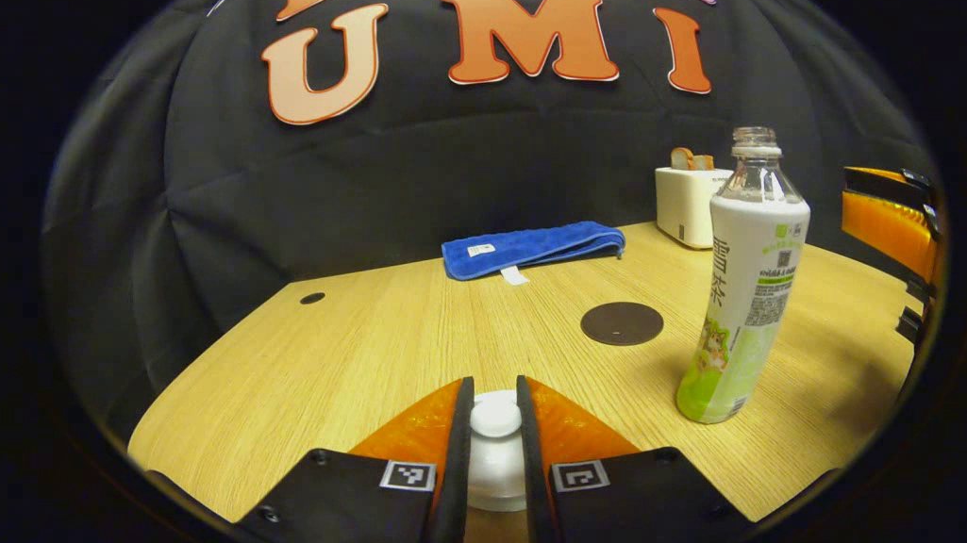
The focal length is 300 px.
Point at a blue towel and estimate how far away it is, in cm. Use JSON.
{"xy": [592, 238], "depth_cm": 49.7}
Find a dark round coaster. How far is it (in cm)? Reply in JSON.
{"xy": [623, 323], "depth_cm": 29.0}
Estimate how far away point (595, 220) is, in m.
0.622
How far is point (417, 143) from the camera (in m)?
0.499
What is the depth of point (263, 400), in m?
0.210
